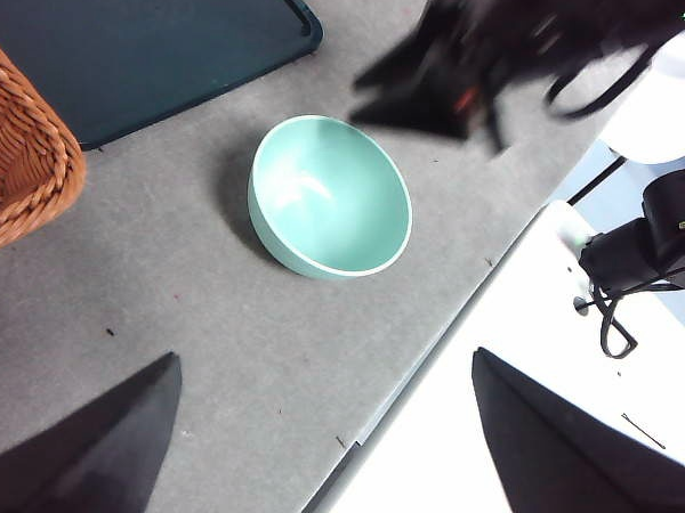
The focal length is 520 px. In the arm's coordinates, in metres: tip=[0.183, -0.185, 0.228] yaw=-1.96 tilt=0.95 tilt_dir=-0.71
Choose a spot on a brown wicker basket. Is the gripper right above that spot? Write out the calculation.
Brown wicker basket: pixel (18, 160)
Where the gripper would land: (180, 468)
Error right in the image: about -0.113 m
Error up in the image: about 0.141 m
Image right, in the arm's axes = (cos(yaw), sin(yaw)) = (cos(-1.96), sin(-1.96)) = (-0.379, -0.925)
Image up, in the arm's axes = (-sin(yaw), cos(yaw)) = (0.925, -0.379)
Move = error right * image right + error up * image up = -0.113 * (-0.379, -0.925) + 0.141 * (0.925, -0.379) = (0.173, 0.051) m
Target = tip + move = (0.183, -0.185) + (0.173, 0.051) = (0.356, -0.134) m
Distance to move = sqrt(0.173^2 + 0.051^2) = 0.180 m
Lined up (within 0.02 m)? 0.180 >= 0.02, so no
